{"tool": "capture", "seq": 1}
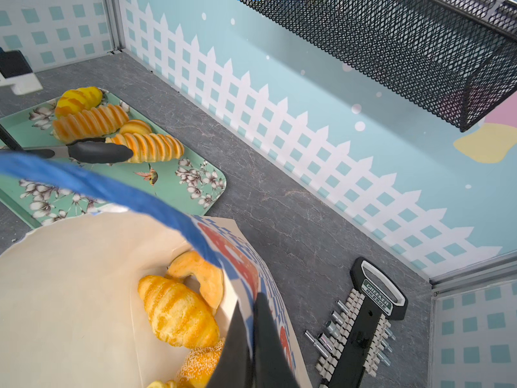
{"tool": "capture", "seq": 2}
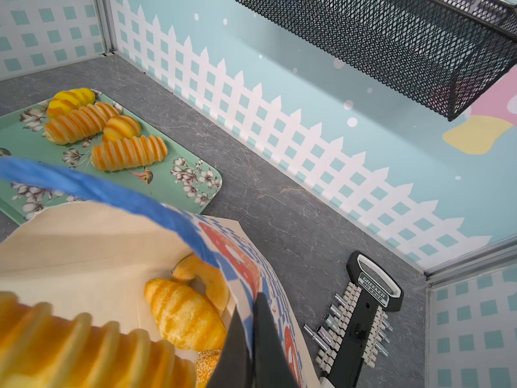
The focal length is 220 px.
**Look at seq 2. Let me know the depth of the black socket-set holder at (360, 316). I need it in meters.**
0.442 m

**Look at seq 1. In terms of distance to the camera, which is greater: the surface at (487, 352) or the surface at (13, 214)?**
the surface at (487, 352)

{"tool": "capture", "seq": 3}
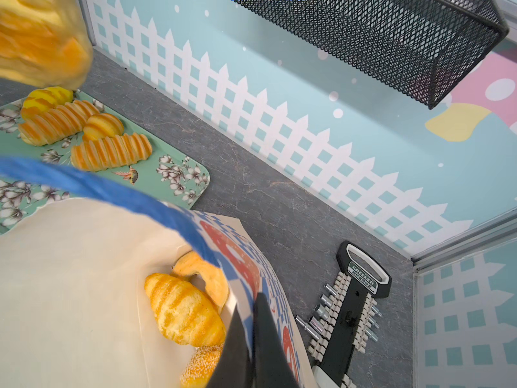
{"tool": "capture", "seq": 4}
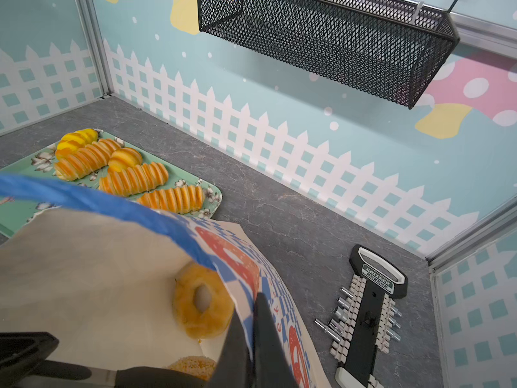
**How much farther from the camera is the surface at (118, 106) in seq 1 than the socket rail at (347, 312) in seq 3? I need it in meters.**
0.073 m

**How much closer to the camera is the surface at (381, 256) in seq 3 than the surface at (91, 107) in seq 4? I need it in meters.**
0.129 m

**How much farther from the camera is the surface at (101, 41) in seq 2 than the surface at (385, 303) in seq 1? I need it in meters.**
0.237 m

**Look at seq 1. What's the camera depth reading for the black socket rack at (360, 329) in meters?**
0.430 m

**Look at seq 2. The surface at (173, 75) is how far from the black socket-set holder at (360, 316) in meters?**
0.785 m

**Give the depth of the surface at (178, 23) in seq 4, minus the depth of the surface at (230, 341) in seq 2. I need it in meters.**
0.491 m

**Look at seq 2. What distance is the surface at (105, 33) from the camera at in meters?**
0.689 m

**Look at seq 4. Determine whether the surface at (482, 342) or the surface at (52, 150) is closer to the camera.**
the surface at (482, 342)

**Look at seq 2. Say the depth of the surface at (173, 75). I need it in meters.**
0.677 m

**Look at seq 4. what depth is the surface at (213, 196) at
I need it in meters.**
0.554 m

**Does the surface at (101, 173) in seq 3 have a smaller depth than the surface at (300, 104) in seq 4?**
yes

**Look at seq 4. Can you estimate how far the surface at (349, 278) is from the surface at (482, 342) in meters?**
0.244 m

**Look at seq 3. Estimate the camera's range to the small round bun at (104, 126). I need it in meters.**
0.455 m

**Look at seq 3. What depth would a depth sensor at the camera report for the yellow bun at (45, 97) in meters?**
0.457 m

